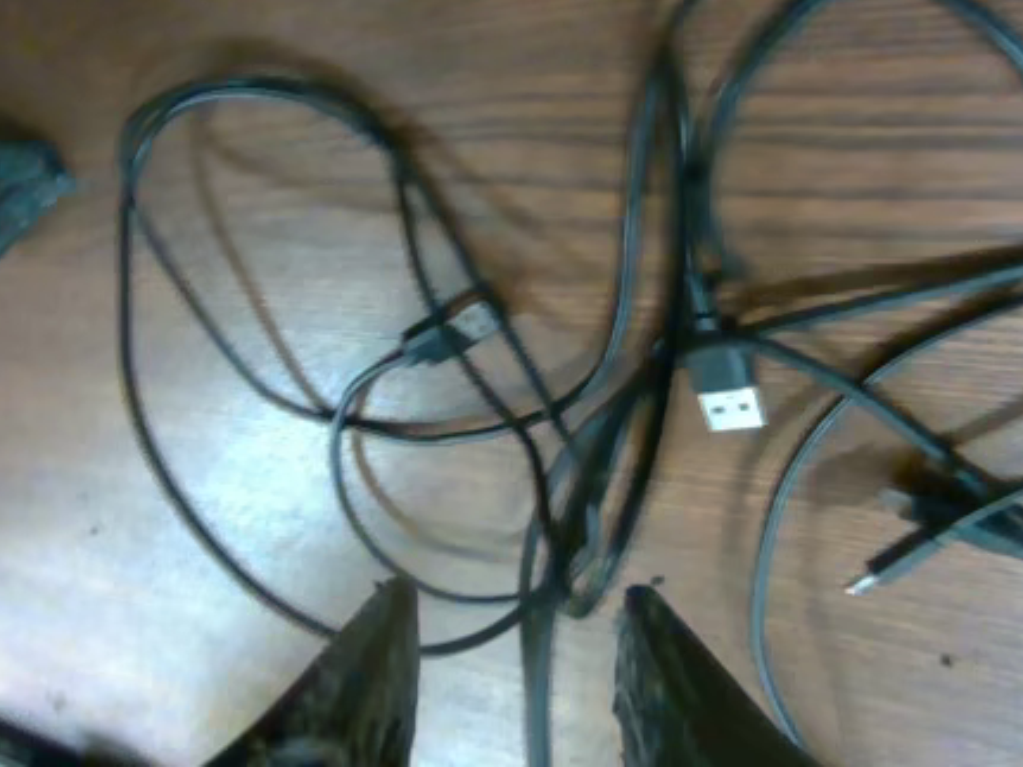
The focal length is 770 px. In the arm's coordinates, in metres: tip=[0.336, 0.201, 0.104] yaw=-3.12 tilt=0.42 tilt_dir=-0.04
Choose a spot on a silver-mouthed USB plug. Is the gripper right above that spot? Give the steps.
Silver-mouthed USB plug: at (727, 407)
Going straight down, the gripper lands at: (712, 319)
Error right in the picture ≈ 0.007 m
Error up in the picture ≈ -0.022 m
Picture right, in the arm's axes = (cos(yaw), sin(yaw)) = (cos(-3.12), sin(-3.12)) = (-1.000, -0.022)
Picture up, in the arm's axes = (-sin(yaw), cos(yaw)) = (0.022, -1.000)
Move = error right * picture right + error up * picture up = 0.007 * (-1.000, -0.022) + (-0.022) * (0.022, -1.000) = (-0.007, 0.022) m
Target = tip + move = (0.336, 0.201) + (-0.007, 0.022) = (0.329, 0.223) m
Distance to move = sqrt((-0.007)^2 + 0.022^2) = 0.023 m
Lined up (within 0.02 m)? 0.023 >= 0.02, so no
